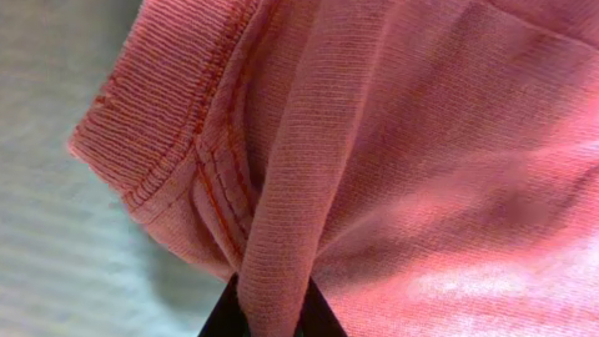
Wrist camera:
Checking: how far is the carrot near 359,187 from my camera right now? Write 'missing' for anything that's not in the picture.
missing
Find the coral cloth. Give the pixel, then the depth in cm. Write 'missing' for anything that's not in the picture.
281,285, 7.8 centimetres
